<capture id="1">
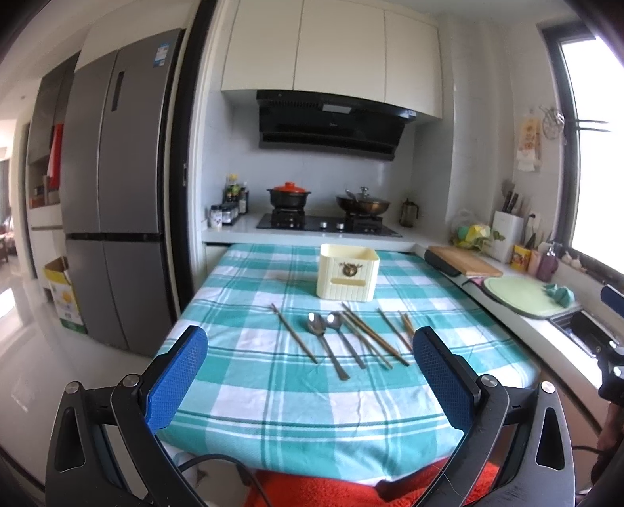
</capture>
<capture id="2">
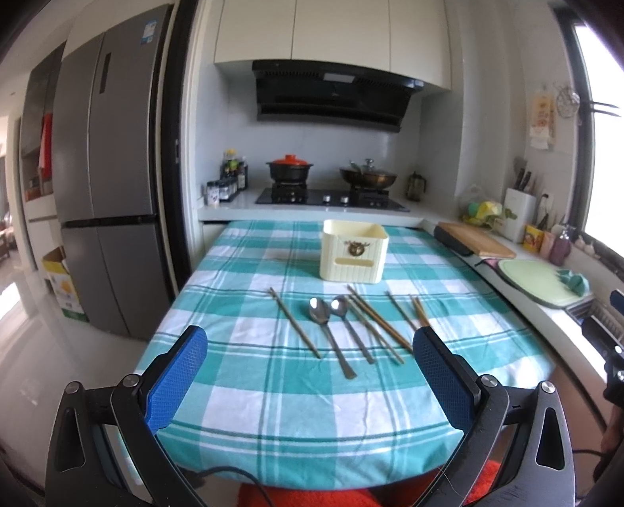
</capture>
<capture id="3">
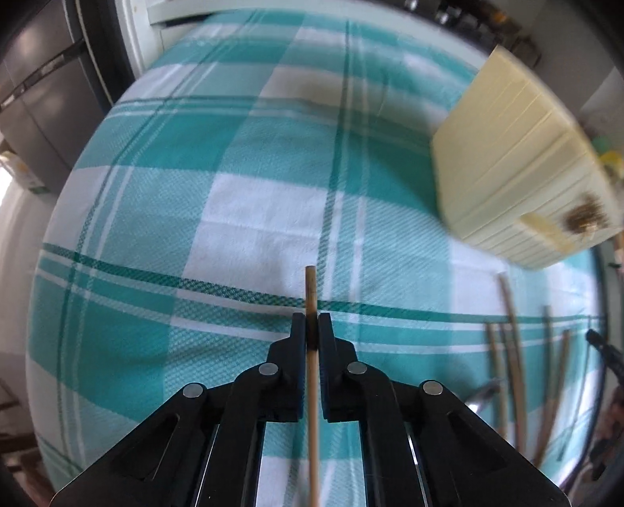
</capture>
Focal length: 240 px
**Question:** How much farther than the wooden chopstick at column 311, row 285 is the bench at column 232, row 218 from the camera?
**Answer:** ~22 mm

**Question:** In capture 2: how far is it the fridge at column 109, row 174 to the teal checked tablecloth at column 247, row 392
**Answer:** ~1142 mm

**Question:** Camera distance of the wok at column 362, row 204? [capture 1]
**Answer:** ~1264 mm

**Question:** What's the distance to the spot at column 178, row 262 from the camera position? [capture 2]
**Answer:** ~1000 mm

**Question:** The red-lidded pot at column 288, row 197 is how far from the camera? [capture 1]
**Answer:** ~1281 mm

